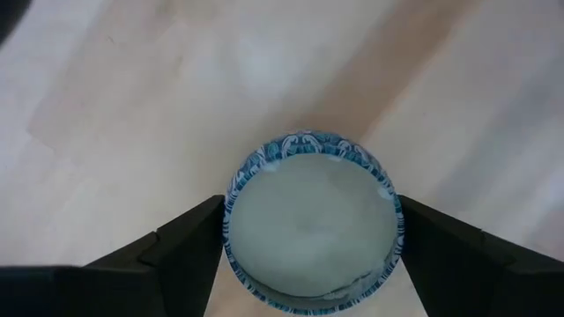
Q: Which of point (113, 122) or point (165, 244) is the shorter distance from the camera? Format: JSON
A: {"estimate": "point (165, 244)"}
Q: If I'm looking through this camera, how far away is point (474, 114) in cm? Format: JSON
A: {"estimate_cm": 14.2}
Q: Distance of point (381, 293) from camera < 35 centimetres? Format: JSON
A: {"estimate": true}
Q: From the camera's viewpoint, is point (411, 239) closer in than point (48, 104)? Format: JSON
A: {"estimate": true}
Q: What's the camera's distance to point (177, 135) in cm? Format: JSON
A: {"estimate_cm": 14.5}
